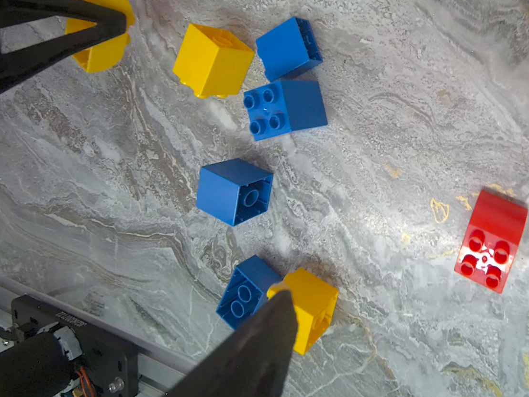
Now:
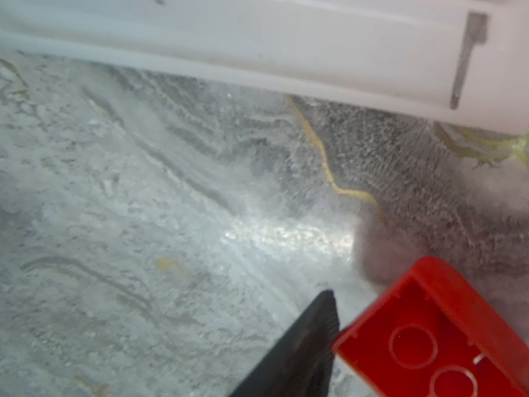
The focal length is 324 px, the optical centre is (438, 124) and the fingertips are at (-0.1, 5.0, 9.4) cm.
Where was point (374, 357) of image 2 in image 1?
out of view
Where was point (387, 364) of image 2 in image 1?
out of view
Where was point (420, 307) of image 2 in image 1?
out of view
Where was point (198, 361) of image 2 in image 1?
[452, 152]
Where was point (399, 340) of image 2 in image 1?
out of view
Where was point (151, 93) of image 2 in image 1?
[448, 2]
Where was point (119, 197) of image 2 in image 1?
[424, 57]
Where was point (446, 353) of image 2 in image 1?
out of view
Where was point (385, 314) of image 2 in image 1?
out of view
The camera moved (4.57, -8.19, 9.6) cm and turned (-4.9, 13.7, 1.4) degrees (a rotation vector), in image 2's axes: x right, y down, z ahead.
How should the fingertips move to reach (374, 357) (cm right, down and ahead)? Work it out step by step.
Match in image 1: out of view, so can't triangulate
Depth ≈ 8.8 cm
Right of the camera ≈ -1.7 cm
Down from the camera ≈ 6.0 cm
Offset = (right, down, depth) - fingertips = (-1.7, 6.0, 8.8) - (-0.1, 5.0, 9.4) = (-1.6, 1.0, -0.6) cm
Between the fingers? yes
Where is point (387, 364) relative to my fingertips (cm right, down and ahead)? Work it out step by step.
Match in image 1: out of view, so can't triangulate
Depth ≈ 8.8 cm
Right of the camera ≈ -1.4 cm
Down from the camera ≈ 6.2 cm
Offset = (right, down, depth) - fingertips = (-1.4, 6.2, 8.8) - (-0.1, 5.0, 9.4) = (-1.3, 1.2, -0.6) cm
Between the fingers? yes
